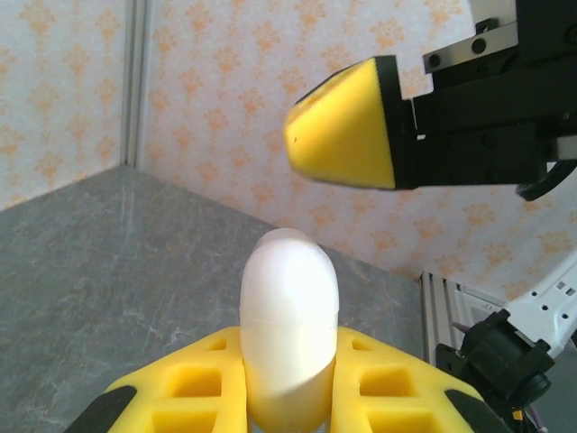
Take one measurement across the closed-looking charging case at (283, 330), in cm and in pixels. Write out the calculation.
Actual size ≈ 2.0 cm
Opposite edges: (240, 330), (337, 330)
Size in the image = 337 - 240 = 97 px
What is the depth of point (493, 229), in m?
0.679
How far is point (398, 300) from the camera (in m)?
0.642
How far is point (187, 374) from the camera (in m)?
0.070
